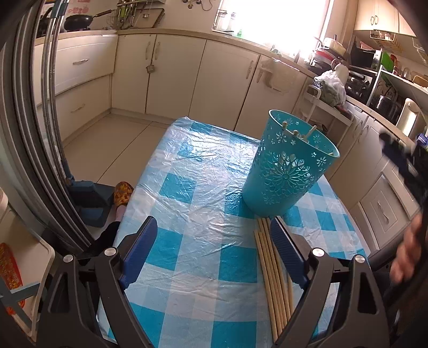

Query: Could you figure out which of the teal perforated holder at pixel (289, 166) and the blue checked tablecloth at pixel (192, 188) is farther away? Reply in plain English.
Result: The more distant is the blue checked tablecloth.
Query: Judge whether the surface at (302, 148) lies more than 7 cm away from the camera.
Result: Yes.
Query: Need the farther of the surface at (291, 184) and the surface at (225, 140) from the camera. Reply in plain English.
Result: The surface at (225, 140) is farther.
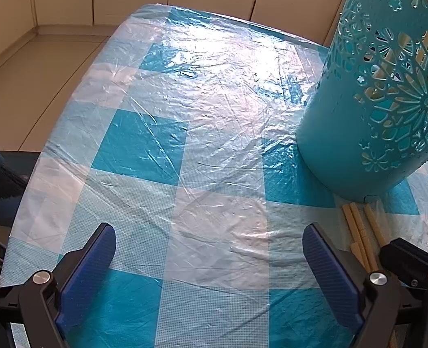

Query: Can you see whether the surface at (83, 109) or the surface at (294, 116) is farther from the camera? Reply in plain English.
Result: It's the surface at (294, 116).
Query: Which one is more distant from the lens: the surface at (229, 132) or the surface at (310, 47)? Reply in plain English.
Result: The surface at (310, 47) is further away.
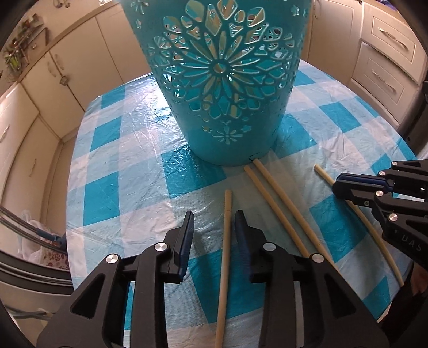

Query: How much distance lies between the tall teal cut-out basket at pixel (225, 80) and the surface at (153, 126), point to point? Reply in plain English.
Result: It's about 15.1 cm.
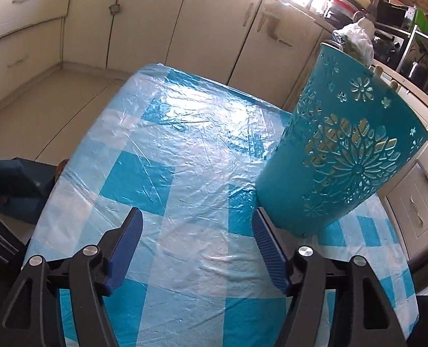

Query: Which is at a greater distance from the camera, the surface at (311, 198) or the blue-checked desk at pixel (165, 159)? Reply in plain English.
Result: Probably the blue-checked desk at pixel (165, 159).
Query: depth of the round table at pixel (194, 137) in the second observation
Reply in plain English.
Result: The camera is 17.5 cm from the round table at pixel (194, 137) in the second observation.
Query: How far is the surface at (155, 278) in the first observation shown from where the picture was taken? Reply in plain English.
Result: Roughly 15.8 cm from the viewpoint.
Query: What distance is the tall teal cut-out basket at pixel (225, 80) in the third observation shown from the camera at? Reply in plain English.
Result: The tall teal cut-out basket at pixel (225, 80) in the third observation shown sits about 7.4 cm away.
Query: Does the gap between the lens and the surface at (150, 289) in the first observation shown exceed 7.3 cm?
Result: Yes.
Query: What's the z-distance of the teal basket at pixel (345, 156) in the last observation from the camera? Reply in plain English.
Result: It's about 11.8 cm away.
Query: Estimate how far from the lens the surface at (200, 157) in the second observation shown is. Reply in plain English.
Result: I'd estimate 16.6 cm.
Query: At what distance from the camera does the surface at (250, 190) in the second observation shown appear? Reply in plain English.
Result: The surface at (250, 190) in the second observation shown sits about 15.9 cm away.
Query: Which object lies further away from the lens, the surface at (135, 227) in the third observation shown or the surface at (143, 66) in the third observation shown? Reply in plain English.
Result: The surface at (143, 66) in the third observation shown lies farther out.
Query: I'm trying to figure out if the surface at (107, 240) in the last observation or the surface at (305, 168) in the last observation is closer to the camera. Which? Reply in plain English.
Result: That would be the surface at (107, 240) in the last observation.
